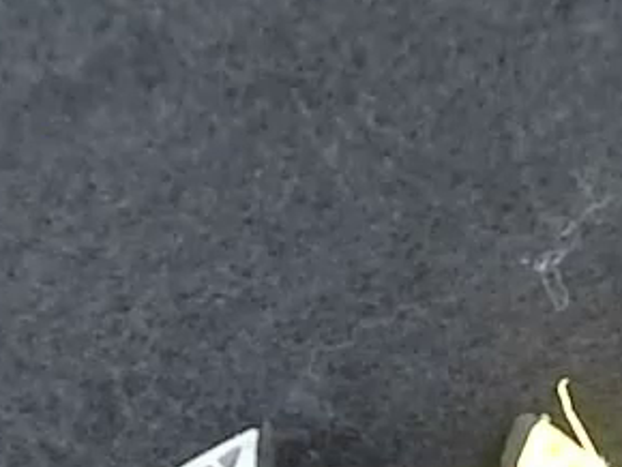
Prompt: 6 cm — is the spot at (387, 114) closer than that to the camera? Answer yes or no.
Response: no

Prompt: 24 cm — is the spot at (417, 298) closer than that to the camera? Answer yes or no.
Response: yes

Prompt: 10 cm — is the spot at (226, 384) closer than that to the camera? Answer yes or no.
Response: no

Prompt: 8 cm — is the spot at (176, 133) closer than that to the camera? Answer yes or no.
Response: no

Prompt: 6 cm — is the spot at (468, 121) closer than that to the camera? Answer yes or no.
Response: no

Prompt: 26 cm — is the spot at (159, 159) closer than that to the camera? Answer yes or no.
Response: yes

